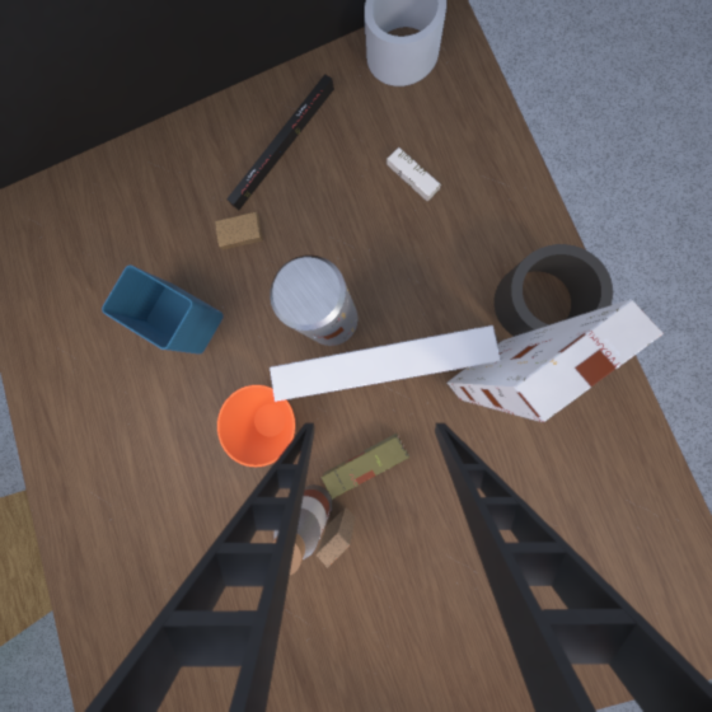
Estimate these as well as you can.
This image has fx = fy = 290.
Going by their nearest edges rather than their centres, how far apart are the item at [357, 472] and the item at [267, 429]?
approximately 5.3 centimeters
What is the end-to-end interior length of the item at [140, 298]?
approximately 9.2 centimeters
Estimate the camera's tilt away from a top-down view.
approximately 7 deg
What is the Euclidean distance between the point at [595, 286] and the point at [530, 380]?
approximately 21.6 centimeters
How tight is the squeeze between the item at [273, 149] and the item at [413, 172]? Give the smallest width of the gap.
approximately 12.5 centimeters
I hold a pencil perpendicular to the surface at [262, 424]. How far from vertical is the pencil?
approximately 1 deg
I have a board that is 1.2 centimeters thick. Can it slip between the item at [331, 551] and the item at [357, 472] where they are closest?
yep
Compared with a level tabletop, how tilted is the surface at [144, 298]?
approximately 90 deg
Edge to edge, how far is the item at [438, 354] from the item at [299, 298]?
approximately 2.5 centimeters
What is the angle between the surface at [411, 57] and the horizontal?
approximately 90 deg
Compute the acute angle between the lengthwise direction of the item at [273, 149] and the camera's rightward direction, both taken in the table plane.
approximately 52 deg
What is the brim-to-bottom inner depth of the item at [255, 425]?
approximately 4.0 centimeters
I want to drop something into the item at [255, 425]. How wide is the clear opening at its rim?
approximately 8.5 centimeters
